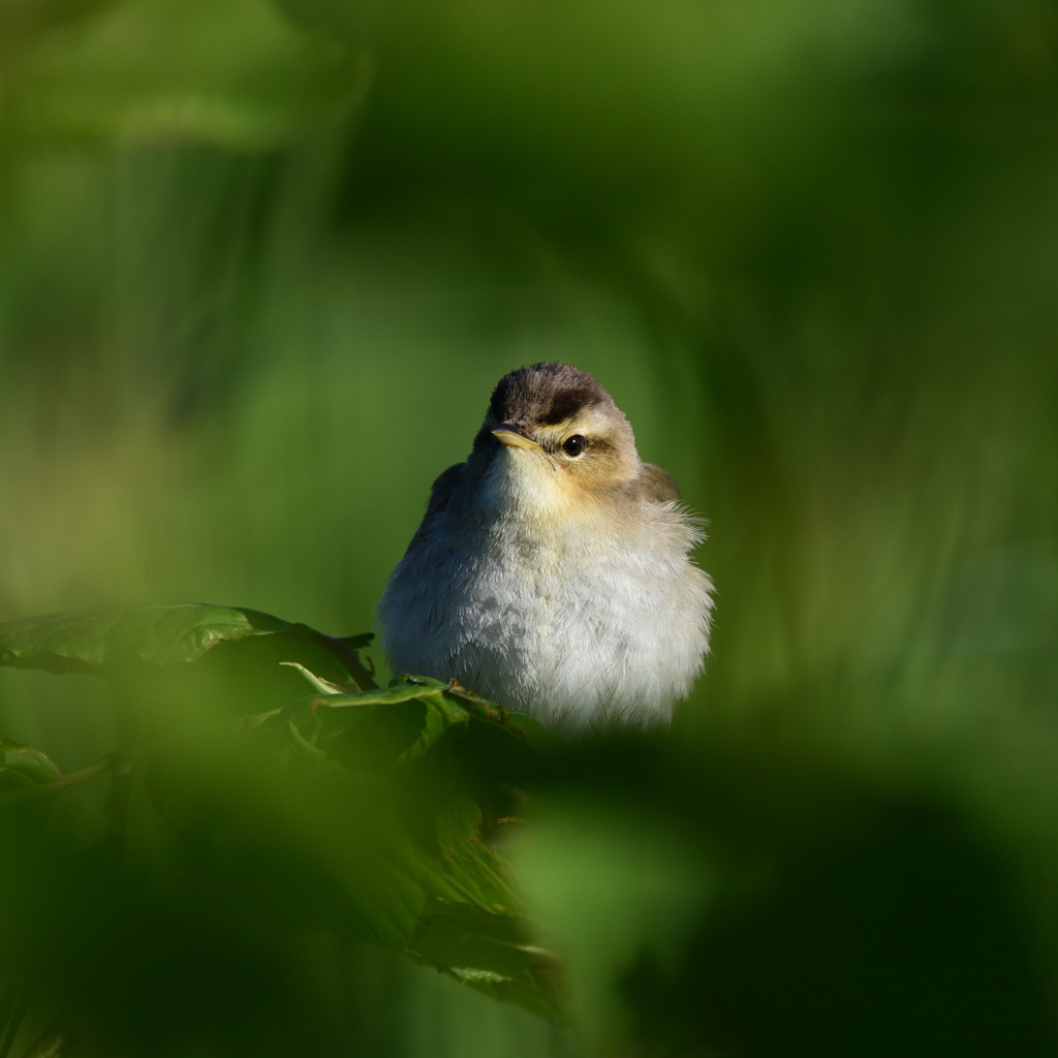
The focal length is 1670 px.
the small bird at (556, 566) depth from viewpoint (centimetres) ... 19.3
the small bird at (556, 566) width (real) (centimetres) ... 3.8
